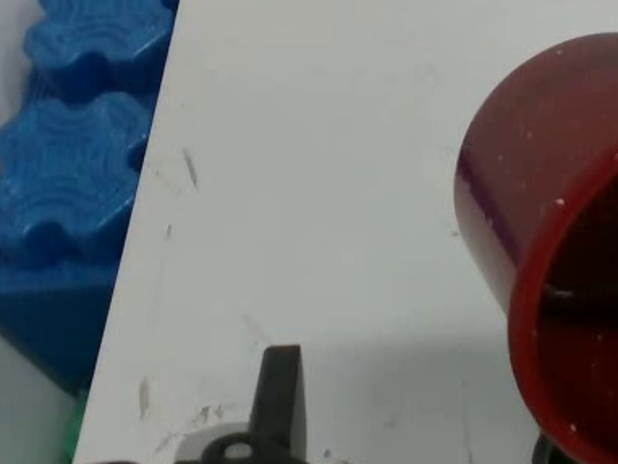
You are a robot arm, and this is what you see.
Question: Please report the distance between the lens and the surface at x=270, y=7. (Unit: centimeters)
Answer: 66.8 cm.

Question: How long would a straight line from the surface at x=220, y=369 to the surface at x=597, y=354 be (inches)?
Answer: About 10.7 in.

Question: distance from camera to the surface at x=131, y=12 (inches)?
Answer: That's 29.1 in.

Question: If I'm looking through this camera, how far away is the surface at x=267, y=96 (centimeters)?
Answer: Around 62.0 cm.

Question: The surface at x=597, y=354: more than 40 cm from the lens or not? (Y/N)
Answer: N

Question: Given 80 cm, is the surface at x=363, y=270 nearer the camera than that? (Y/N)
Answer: Y

